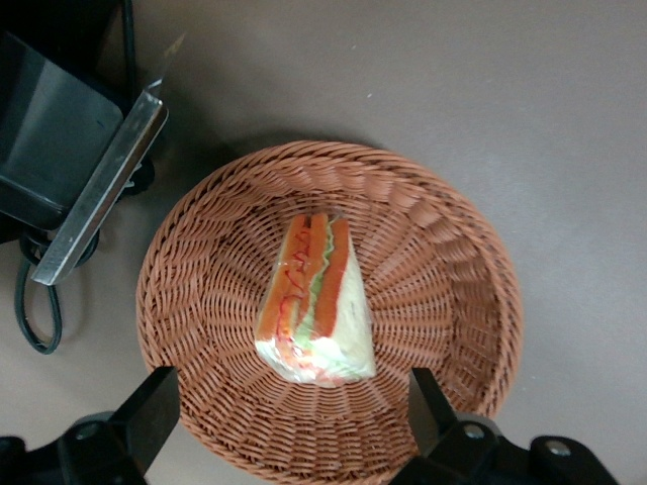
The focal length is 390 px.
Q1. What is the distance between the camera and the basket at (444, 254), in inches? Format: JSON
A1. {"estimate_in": 12.2}

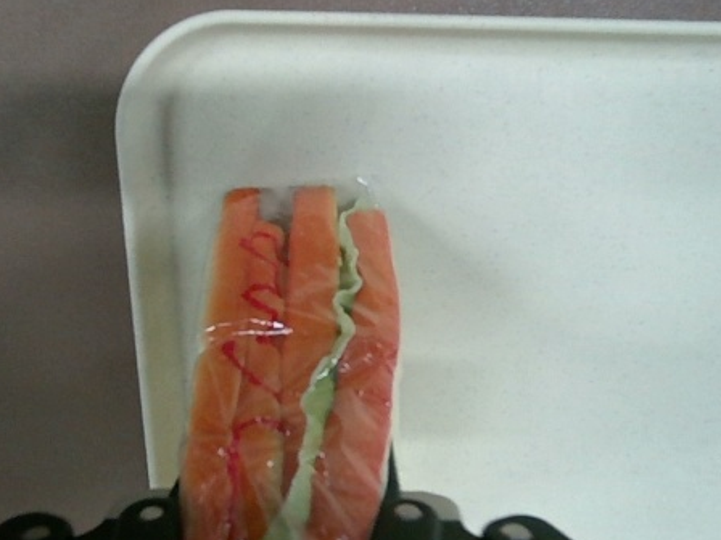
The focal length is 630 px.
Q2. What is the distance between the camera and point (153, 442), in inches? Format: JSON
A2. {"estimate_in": 8.2}

